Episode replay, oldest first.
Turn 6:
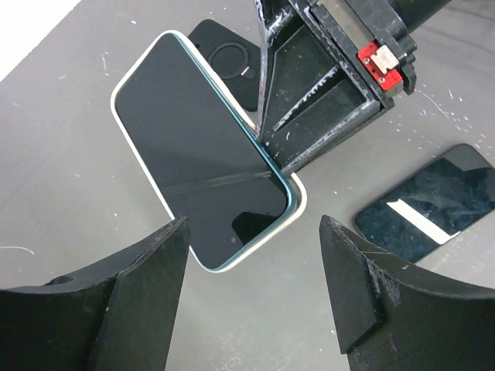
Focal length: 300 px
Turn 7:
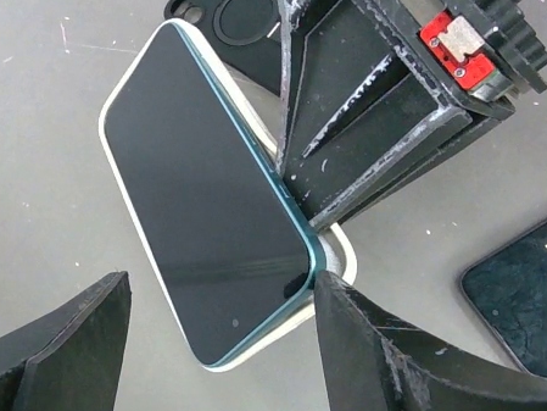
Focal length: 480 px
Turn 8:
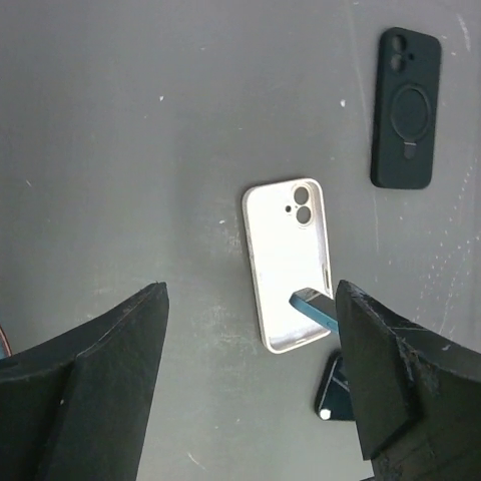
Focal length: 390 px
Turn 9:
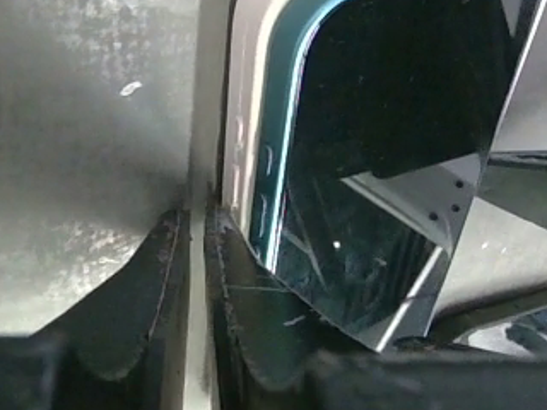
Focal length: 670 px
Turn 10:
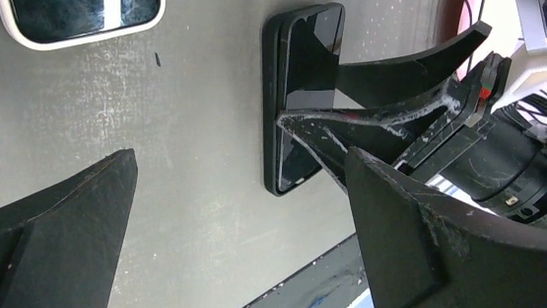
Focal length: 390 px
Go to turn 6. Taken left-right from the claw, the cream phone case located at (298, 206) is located 2 cm to the right.
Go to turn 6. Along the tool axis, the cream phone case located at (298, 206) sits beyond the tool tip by 1 cm.
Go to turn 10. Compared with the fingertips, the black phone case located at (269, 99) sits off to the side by 2 cm to the right.
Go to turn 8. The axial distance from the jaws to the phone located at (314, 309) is 5 cm.
